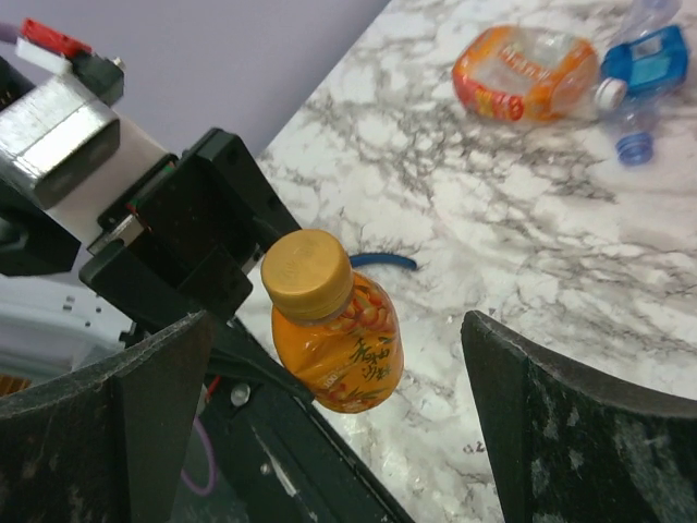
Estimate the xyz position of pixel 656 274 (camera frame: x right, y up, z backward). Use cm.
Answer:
(28.4, -0.9, -39.4)

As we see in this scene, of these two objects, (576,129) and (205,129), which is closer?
(576,129)

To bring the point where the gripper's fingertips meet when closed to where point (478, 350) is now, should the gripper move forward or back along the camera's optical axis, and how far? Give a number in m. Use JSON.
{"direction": "back", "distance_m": 0.021}

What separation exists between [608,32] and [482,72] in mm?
175

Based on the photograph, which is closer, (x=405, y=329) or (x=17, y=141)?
(x=17, y=141)

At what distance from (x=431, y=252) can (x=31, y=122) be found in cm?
42.8

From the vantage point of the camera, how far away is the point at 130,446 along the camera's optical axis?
9.4cm

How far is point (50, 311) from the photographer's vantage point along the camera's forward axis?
17.49 inches

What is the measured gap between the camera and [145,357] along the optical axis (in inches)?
4.03

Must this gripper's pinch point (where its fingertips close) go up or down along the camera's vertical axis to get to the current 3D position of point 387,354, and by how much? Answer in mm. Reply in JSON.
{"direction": "down", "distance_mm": 29}

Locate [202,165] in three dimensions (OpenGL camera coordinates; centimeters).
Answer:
(-7.4, 4.9, -21.1)

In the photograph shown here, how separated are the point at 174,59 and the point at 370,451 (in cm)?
63.0

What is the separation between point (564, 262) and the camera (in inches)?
17.25

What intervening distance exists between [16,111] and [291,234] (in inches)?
4.31

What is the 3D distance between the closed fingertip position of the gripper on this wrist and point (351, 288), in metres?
0.051

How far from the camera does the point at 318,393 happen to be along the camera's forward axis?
23.0 centimetres

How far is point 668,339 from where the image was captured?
36.8 cm

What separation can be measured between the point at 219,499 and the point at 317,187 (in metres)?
0.444

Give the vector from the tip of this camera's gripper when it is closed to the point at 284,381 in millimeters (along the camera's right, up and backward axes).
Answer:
(-28, -39, -64)

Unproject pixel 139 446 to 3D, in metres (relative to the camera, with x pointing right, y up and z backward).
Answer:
(-0.050, -0.042, -0.099)

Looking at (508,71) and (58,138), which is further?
(508,71)

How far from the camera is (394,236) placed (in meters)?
0.554

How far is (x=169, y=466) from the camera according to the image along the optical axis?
114 millimetres

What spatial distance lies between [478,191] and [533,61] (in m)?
0.172

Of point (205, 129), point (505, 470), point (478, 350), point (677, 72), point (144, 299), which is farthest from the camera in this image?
point (205, 129)

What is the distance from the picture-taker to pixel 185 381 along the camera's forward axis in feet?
0.412

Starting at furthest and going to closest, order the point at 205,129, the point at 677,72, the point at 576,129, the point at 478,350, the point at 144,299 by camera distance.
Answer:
the point at 205,129 > the point at 576,129 > the point at 677,72 > the point at 144,299 > the point at 478,350
